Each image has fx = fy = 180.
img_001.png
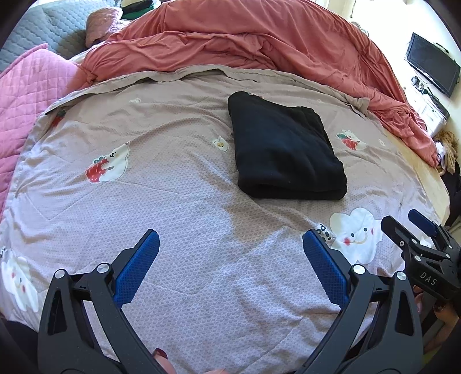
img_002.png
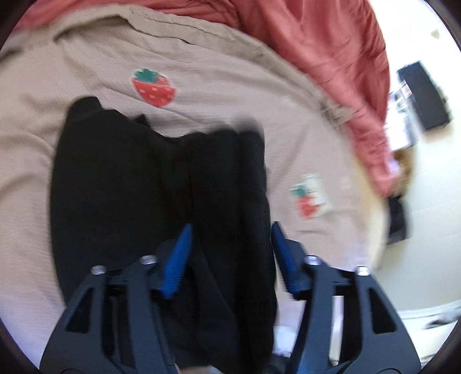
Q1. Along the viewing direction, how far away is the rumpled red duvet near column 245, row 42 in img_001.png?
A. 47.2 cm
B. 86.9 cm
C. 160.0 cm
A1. A

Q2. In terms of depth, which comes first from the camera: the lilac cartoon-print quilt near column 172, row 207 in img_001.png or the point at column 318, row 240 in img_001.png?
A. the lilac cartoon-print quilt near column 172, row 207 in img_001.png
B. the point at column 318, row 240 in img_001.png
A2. B

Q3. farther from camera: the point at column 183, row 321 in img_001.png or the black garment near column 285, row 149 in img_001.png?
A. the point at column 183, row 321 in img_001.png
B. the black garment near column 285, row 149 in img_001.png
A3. B

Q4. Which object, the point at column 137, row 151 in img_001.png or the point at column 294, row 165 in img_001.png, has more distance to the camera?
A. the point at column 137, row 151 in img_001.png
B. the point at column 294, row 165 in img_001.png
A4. A

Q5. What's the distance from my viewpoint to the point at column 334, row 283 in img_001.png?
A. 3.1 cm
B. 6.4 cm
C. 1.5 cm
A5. B

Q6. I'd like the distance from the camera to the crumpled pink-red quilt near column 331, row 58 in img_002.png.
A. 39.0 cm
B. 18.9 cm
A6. A

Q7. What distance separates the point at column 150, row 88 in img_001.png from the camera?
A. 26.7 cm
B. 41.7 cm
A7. B

